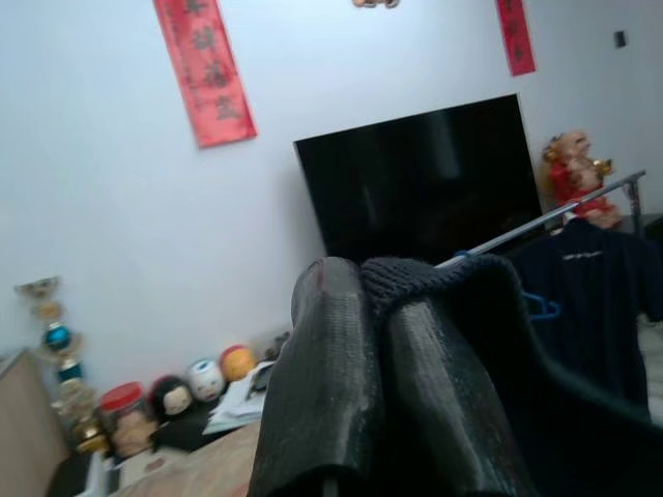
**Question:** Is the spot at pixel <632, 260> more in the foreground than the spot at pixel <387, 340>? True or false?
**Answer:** false

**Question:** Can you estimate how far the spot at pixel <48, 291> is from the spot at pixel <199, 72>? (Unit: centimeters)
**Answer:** 73 centimeters

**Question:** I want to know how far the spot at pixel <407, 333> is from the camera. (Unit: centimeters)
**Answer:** 6 centimeters

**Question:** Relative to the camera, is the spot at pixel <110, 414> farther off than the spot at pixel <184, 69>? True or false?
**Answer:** false

